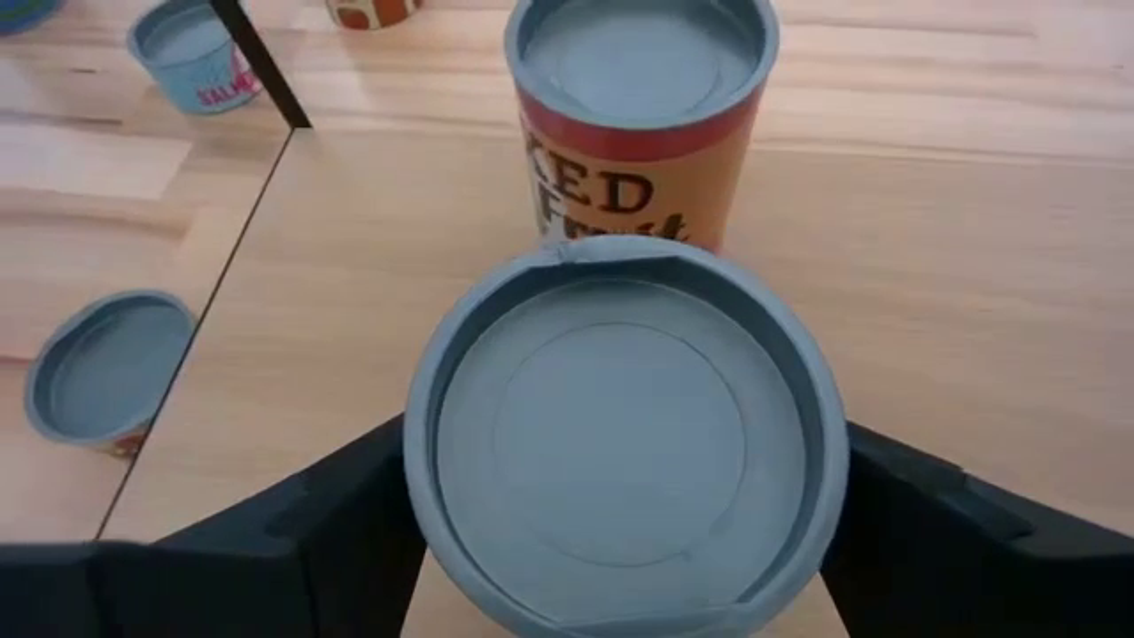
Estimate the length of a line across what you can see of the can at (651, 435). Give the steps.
Real size ≈ 6.1 cm
Opposite edges: (404, 438), (845, 434)
Size in the image = √((845 - 404)² + (438 - 434)²) = 441 px
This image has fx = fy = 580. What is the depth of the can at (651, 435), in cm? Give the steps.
Depth = focal length × real size / size in the image = 580 × 6.1 / 441 = 8.0 cm
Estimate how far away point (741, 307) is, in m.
0.089
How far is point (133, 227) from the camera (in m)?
0.294
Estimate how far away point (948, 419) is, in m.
0.176
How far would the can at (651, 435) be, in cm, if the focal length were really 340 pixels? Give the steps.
Depth = focal length × real size / size in the image = 340 × 6.1 / 441 = 4.7 cm
